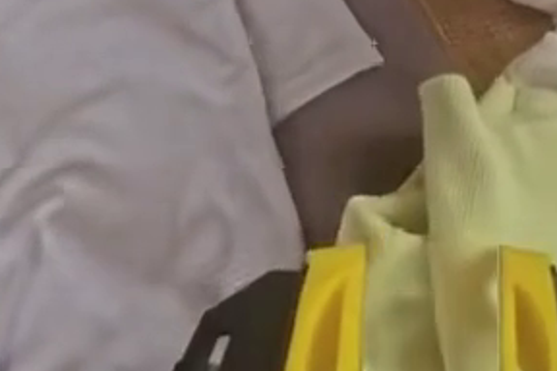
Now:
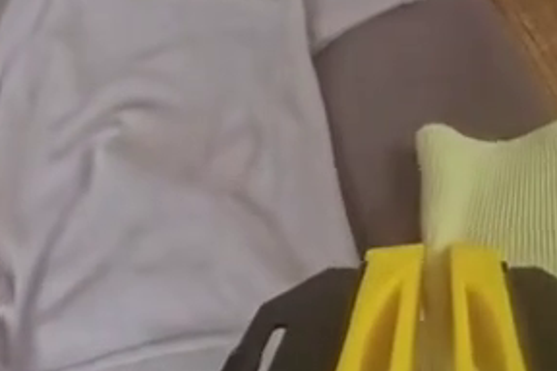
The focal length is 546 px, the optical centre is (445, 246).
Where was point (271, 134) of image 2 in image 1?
[239, 225]
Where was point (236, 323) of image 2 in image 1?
out of view
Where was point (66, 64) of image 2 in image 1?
out of view
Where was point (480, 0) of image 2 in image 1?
[435, 66]
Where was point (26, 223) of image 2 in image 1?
out of view
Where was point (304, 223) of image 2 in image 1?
hidden
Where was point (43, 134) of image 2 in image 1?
out of view
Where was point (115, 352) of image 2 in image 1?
out of view
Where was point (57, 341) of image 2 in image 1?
out of view
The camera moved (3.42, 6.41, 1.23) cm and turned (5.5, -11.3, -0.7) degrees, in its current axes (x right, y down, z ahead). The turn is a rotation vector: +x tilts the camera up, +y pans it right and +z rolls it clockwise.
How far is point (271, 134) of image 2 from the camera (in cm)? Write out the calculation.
In image 1: (239, 225)
Lens distortion: too large to triangulate
Depth ≈ 23.9 cm
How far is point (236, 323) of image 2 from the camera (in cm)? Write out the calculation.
In image 1: out of view, so can't triangulate
Depth ≈ 20.5 cm
